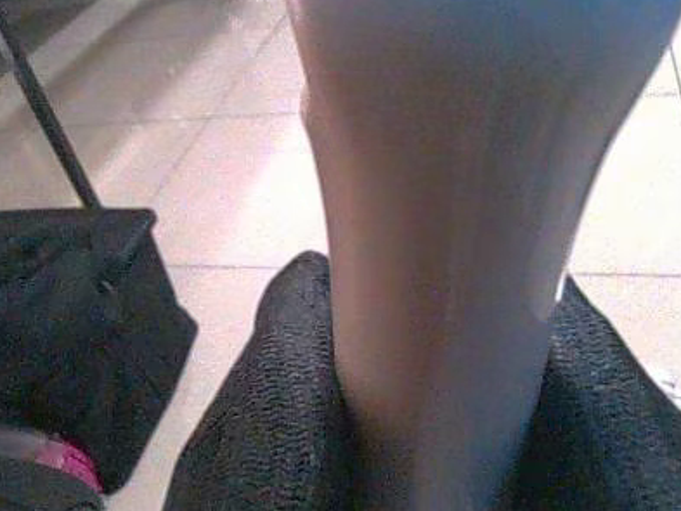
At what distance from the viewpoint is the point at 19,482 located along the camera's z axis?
30.58 inches

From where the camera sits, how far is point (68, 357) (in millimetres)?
843

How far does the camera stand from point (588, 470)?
0.06m

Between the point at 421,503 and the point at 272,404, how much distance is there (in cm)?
1.8

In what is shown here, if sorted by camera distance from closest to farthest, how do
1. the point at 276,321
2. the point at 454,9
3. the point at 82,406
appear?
the point at 454,9 → the point at 276,321 → the point at 82,406

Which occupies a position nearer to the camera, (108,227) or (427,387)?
(427,387)

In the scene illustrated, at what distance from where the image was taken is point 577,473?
6.1cm

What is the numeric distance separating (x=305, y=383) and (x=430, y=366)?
0.043 ft

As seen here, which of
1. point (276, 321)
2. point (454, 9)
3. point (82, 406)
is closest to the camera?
point (454, 9)

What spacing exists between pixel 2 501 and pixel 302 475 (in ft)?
2.71

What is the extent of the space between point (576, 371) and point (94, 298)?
849 millimetres

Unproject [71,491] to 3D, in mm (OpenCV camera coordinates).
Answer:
(-312, 275, 841)

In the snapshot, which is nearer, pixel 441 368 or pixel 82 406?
pixel 441 368

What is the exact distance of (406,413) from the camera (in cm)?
6.2

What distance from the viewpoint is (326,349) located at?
0.07m

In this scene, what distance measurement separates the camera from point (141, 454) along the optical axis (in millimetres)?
985

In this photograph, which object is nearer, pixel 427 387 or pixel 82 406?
pixel 427 387

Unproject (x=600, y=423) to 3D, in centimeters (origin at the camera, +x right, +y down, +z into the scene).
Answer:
(2.2, 1.5, 6.1)

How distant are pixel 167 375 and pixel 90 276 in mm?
238

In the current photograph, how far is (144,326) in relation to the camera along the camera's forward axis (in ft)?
3.24

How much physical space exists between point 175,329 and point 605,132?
1.06 meters

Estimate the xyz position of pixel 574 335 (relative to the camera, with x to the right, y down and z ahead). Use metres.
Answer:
(0.023, 0.008, 0.070)

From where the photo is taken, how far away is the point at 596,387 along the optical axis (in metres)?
0.06
